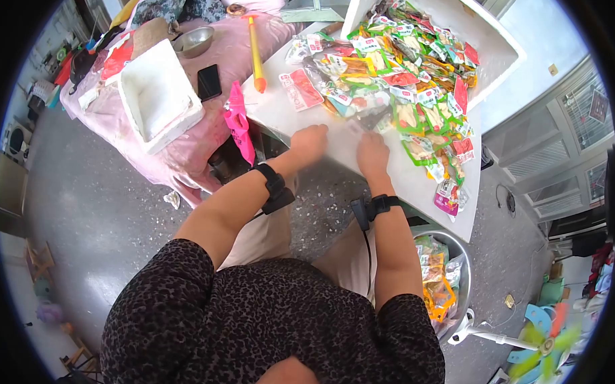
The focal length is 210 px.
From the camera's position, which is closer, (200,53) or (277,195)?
(277,195)

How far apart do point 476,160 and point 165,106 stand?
103.4 centimetres

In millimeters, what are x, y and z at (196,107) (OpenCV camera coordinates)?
(-300, -229, 462)

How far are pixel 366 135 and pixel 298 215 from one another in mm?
543

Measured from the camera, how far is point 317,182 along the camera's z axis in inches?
37.50

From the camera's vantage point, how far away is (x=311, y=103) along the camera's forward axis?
0.485 metres

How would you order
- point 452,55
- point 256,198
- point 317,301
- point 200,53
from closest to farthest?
point 317,301 < point 256,198 < point 452,55 < point 200,53

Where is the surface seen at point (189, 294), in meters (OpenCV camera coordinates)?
(-0.112, 0.097, 0.153)

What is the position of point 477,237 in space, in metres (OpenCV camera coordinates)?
(1.166, 0.306, 1.020)

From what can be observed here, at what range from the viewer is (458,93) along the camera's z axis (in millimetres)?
504

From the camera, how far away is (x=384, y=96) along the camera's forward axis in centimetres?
49.1

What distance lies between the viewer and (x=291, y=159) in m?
0.388

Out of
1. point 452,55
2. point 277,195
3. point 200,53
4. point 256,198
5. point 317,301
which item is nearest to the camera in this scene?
point 317,301

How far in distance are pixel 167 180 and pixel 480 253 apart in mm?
1752

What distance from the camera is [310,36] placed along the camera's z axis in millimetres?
531

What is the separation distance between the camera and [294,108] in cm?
48.9

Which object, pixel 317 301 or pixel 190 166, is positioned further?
pixel 190 166

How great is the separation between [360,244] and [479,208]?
123.7 cm

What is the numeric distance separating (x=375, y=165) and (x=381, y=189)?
0.177 ft

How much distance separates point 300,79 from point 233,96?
188 millimetres

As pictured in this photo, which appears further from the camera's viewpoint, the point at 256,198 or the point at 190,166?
the point at 190,166

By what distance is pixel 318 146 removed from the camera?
41.3 cm

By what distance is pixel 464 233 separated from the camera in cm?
46.4
